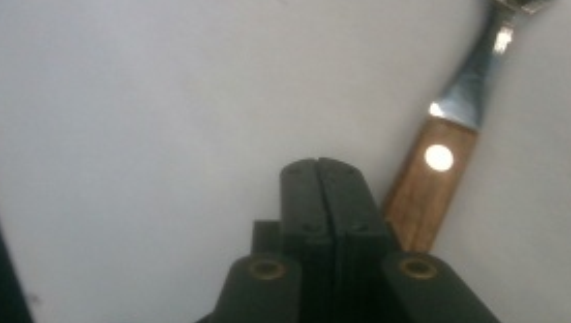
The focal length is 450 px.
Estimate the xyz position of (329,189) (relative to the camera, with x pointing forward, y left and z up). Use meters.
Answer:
(0.088, -0.009, -0.005)

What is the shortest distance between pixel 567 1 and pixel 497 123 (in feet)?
0.143

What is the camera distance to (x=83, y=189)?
0.124m

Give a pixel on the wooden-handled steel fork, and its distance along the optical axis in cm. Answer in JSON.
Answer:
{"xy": [458, 102], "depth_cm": 12.2}

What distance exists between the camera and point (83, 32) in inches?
5.48

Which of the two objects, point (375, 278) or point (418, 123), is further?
point (418, 123)

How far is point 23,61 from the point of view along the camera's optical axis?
138 millimetres

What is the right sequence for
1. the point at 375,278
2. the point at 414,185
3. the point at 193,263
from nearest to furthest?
the point at 375,278 < the point at 414,185 < the point at 193,263

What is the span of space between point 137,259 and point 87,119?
0.045 meters

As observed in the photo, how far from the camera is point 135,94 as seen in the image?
13.1 centimetres

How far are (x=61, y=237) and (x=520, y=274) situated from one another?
0.388 feet

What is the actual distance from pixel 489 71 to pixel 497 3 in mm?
22

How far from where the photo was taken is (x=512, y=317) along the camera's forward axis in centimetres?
10.6

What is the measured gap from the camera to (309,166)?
0.111 metres

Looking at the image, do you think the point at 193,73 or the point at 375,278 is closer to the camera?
the point at 375,278

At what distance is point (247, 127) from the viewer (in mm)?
125

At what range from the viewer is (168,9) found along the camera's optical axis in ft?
0.455

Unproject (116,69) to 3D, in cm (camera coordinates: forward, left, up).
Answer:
(13.4, 5.1, 2.8)
